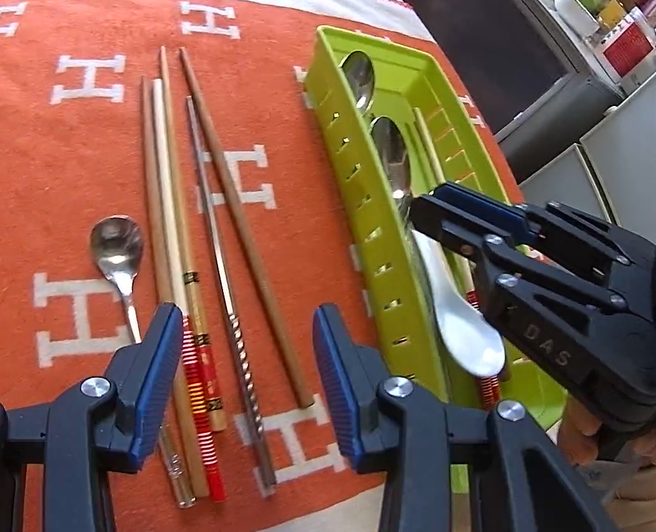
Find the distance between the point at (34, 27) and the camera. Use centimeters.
It's about 17.6 cm away.

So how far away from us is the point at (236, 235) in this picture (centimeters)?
I'd say 20.3 cm.

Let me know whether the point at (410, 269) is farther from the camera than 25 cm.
no

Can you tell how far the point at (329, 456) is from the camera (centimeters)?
Roughly 18.6 cm from the viewpoint.

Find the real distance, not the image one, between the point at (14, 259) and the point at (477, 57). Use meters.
0.853 m or so.

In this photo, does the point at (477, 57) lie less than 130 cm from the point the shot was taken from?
yes

